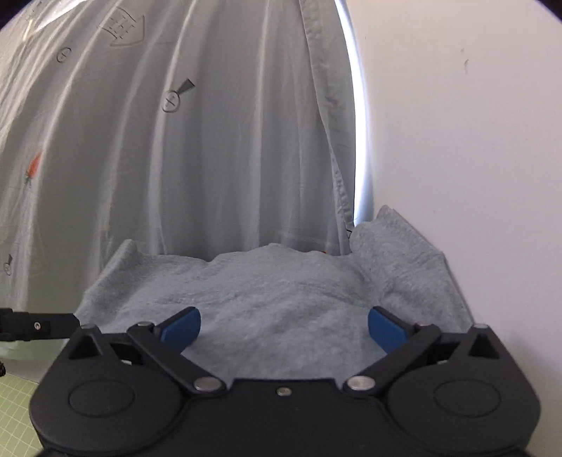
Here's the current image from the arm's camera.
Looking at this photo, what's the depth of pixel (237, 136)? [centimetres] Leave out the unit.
27.3
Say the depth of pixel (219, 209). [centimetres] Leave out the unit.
29.0
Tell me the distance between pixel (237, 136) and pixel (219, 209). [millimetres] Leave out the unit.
86
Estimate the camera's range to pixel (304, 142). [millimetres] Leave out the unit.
277
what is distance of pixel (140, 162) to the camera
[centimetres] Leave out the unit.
27.0
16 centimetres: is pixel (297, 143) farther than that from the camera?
Yes.
